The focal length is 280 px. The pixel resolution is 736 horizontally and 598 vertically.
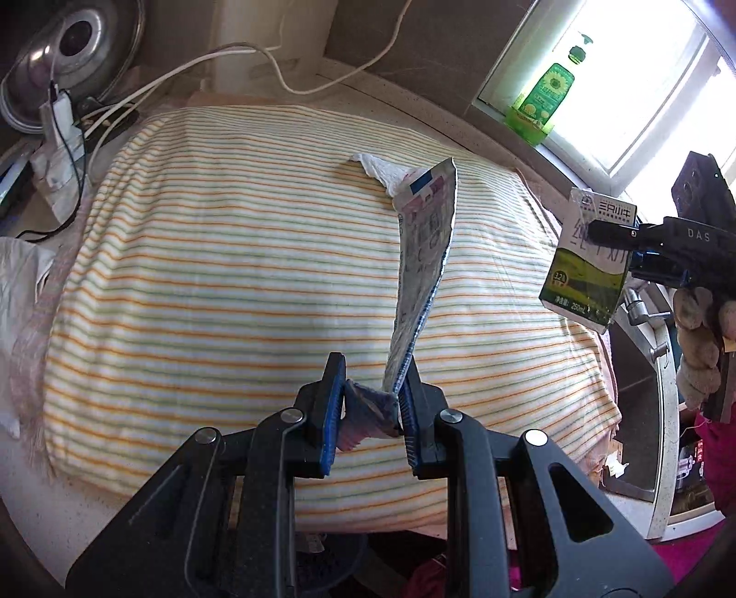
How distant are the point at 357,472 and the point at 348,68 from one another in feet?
2.098

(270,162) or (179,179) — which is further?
(270,162)

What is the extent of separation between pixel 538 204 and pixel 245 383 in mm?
496

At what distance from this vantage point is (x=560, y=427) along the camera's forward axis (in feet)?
0.620

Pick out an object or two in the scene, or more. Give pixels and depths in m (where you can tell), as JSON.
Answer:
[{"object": "striped cloth", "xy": [230, 276], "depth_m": 0.184}, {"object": "sink", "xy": [640, 414]}, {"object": "flattened toothpaste tube", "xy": [426, 239], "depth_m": 0.111}]

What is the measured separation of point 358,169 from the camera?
292 millimetres

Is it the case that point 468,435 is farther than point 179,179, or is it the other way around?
point 179,179

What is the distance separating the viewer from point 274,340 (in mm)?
173

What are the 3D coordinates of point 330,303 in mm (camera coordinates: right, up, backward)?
(-28, -8, -201)

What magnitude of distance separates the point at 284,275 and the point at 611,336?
0.509 m

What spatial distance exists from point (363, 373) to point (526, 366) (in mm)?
148

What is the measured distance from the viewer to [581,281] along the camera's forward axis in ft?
0.567

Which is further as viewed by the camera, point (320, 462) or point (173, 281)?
point (173, 281)

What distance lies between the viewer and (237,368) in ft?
0.510

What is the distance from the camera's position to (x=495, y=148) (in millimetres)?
455

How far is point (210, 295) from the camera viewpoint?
17.2cm

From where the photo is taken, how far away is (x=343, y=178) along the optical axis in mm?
276

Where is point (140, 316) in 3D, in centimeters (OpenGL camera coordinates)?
(-15.3, -1.6, -14.4)
